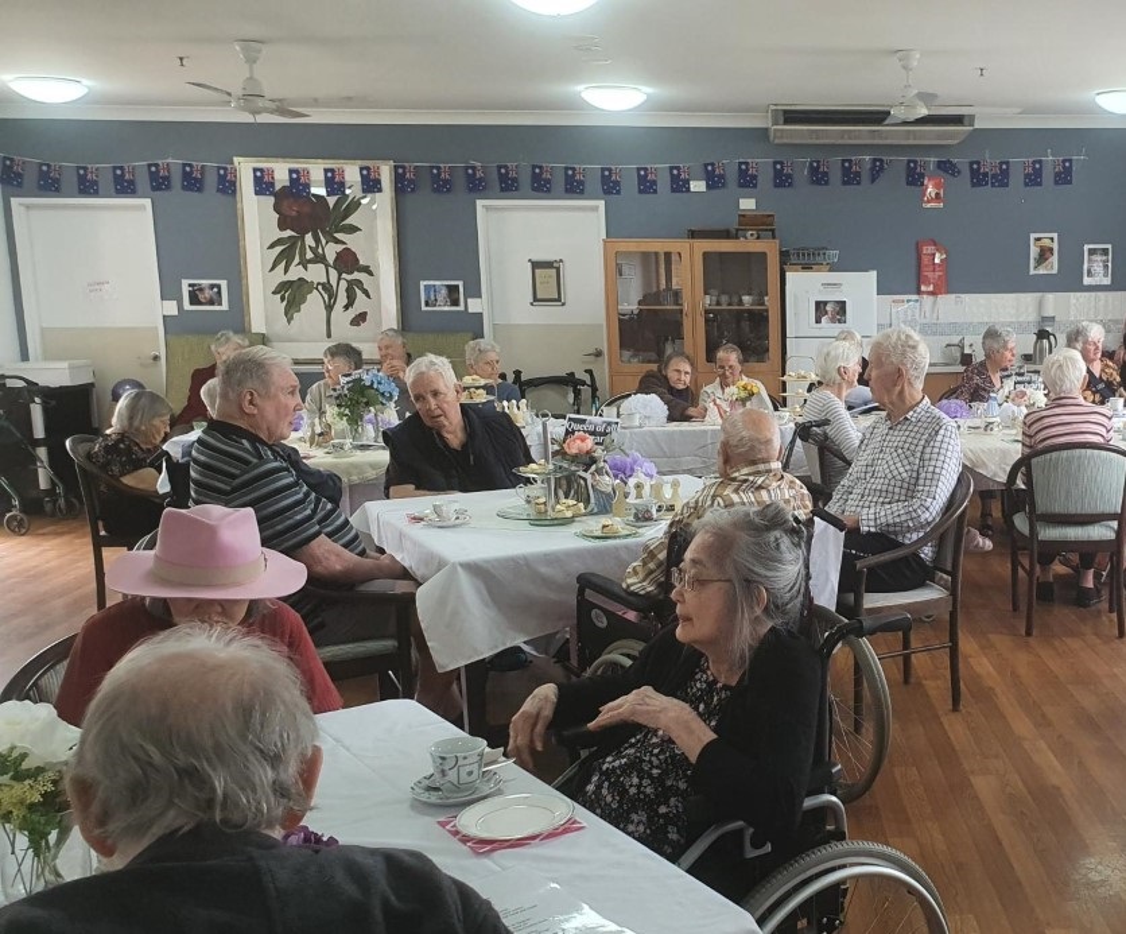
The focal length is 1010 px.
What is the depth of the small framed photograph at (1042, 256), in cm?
925.0
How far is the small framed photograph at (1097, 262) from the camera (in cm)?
930.5
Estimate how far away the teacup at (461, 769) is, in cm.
153.0
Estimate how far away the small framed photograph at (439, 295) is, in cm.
873.4
